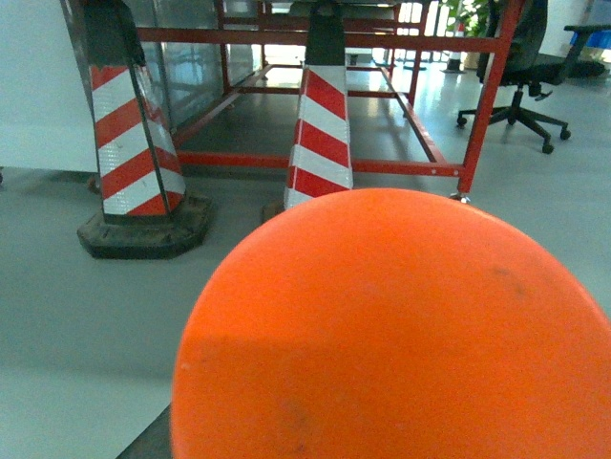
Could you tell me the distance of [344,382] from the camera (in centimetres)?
6.8

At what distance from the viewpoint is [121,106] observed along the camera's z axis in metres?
0.997

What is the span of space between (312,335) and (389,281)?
0.018 metres

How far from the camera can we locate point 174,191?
116.4cm

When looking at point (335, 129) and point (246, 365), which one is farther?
point (335, 129)

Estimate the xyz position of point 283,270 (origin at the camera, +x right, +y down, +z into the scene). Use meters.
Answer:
(-0.006, 0.007, 0.082)

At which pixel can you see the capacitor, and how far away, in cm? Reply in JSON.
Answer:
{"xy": [401, 336], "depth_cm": 7.1}

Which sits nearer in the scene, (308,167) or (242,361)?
(242,361)

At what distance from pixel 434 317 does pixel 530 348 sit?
1.8 cm

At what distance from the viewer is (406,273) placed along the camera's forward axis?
78 millimetres

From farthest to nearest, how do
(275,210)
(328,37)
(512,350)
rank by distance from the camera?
(275,210), (328,37), (512,350)

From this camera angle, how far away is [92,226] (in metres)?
1.149

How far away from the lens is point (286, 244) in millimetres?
88

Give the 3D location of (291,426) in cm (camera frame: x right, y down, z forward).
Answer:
(-0.3, 3.2, 6.6)

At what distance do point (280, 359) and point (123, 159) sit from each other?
44.57 inches

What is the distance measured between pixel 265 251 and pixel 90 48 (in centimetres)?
110.8

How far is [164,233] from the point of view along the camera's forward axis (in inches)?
44.07

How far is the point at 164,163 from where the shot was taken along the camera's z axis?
1115 millimetres
